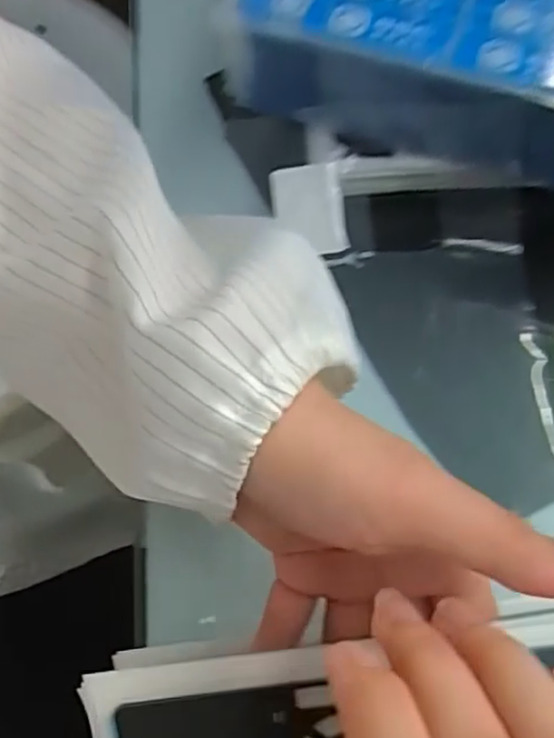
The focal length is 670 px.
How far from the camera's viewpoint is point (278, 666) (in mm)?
194

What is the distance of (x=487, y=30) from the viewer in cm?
29.2

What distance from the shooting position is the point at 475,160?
1.066 ft

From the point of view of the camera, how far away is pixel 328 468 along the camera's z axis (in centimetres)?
16.4

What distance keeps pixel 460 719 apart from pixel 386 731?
0.060ft

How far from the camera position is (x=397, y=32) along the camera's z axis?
0.971ft

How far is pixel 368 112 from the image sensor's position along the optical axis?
1.040 feet

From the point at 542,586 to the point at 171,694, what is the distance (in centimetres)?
11.5

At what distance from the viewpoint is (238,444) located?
166 mm

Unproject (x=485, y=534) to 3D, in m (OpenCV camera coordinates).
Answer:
(0.052, 0.043, 0.157)

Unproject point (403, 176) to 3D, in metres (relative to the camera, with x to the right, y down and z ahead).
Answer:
(0.061, -0.084, 0.335)

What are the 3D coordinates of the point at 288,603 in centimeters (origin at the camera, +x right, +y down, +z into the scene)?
(0.5, 8.6, 22.6)

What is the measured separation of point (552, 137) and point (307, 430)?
0.19 meters

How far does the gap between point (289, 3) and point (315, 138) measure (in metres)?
0.06

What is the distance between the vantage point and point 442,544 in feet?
0.53

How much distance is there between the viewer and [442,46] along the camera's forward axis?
0.951ft

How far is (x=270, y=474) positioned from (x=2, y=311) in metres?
0.10
